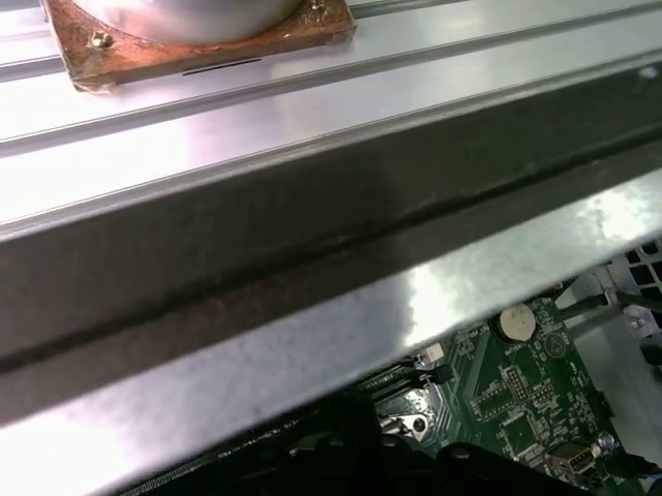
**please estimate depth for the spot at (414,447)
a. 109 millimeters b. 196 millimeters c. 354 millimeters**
a

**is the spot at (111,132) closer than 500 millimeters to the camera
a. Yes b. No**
a

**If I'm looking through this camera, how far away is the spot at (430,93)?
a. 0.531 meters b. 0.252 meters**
b

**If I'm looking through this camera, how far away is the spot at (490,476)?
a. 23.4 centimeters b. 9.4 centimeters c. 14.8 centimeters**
b

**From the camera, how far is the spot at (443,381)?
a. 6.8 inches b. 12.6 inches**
a

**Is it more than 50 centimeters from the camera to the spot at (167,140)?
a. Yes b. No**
b

